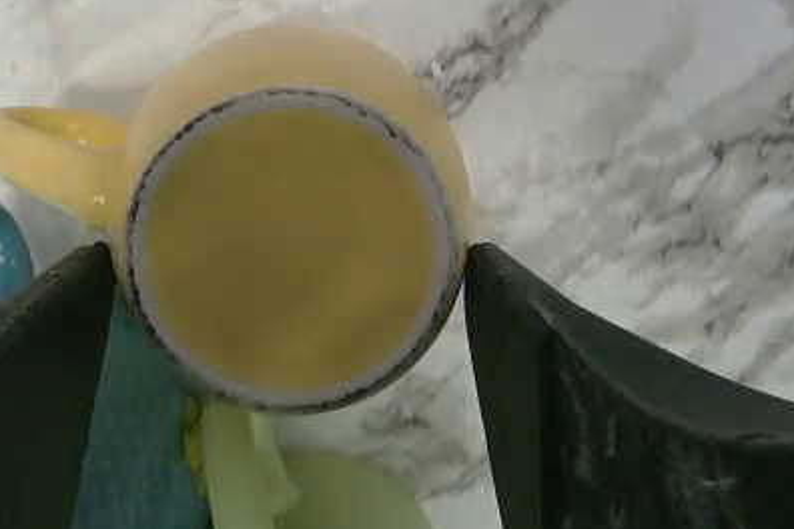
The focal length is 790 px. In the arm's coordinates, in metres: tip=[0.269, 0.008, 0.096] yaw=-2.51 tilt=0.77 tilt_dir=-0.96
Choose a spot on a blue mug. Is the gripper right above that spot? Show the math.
Blue mug: at (143, 521)
Spot straight below the gripper: (294, 264)
Error right in the picture ≈ -0.035 m
Error up in the picture ≈ -0.062 m
Picture right, in the arm's axes = (cos(yaw), sin(yaw)) = (cos(-2.51), sin(-2.51)) = (-0.807, -0.590)
Picture up, in the arm's axes = (-sin(yaw), cos(yaw)) = (0.590, -0.807)
Move = error right × picture right + error up × picture up = -0.035 × (-0.807, -0.590) + (-0.062) × (0.590, -0.807) = (-0.008, 0.071) m
Target = tip + move = (0.269, 0.008) + (-0.008, 0.071) = (0.261, 0.079) m
Distance to move = √((-0.008)² + 0.071²) = 0.071 m
Lined up (within 0.02 m)? 0.071 ≥ 0.02, so no
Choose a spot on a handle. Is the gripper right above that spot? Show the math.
Handle: at (63, 155)
Spot straight below the gripper: (294, 264)
Error right in the picture ≈ -0.046 m
Error up in the picture ≈ 0.020 m
Picture right, in the arm's axes = (cos(yaw), sin(yaw)) = (cos(-2.51), sin(-2.51)) = (-0.807, -0.590)
Picture up, in the arm's axes = (-sin(yaw), cos(yaw)) = (0.590, -0.807)
Move = error right × picture right + error up × picture up = -0.046 × (-0.807, -0.590) + 0.020 × (0.590, -0.807) = (0.049, 0.011) m
Target = tip + move = (0.269, 0.008) + (0.049, 0.011) = (0.318, 0.019) m
Distance to move = √(0.049² + 0.011²) = 0.050 m
Lined up (within 0.02 m)? 0.050 ≥ 0.02, so no
